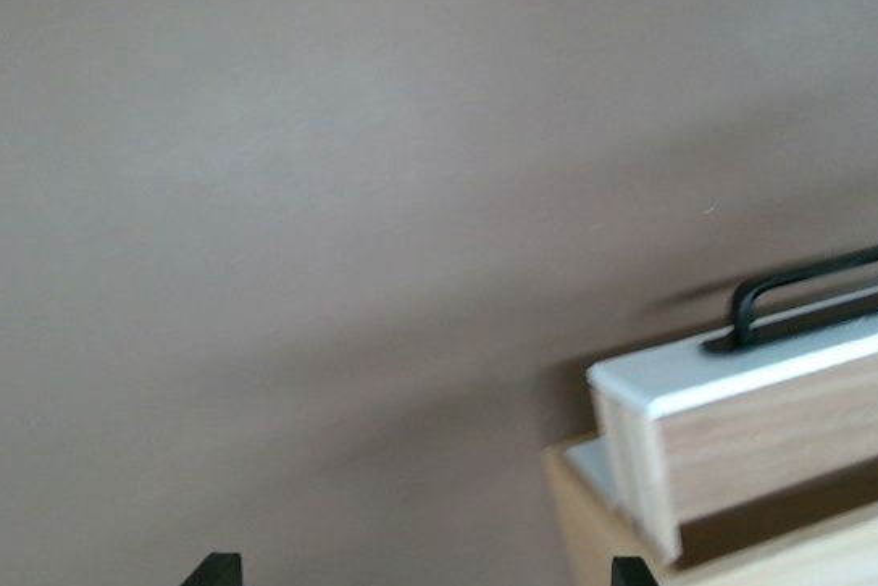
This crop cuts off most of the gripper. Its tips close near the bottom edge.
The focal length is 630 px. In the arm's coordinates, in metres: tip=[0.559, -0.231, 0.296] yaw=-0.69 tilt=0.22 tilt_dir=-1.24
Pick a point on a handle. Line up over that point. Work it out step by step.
Handle: at (756, 286)
Going straight down, the gripper lands at: (377, 337)
Offset right in the picture: about 0.210 m
Offset up in the picture: about 0.046 m
Picture right, in the arm's axes = (cos(yaw), sin(yaw)) = (cos(-0.69), sin(-0.69)) = (0.771, -0.637)
Picture up, in the arm's axes = (-sin(yaw), cos(yaw)) = (0.637, 0.771)
Move = offset right * picture right + offset up * picture up = 0.210 * (0.771, -0.637) + 0.046 * (0.637, 0.771) = (0.191, -0.098) m
Goal = tip + move = (0.559, -0.231) + (0.191, -0.098) = (0.750, -0.329) m
Distance to move = sqrt(0.191^2 + (-0.098)^2) = 0.215 m
Lined up before the move (within 0.02 m)? 0.215 >= 0.02, so no
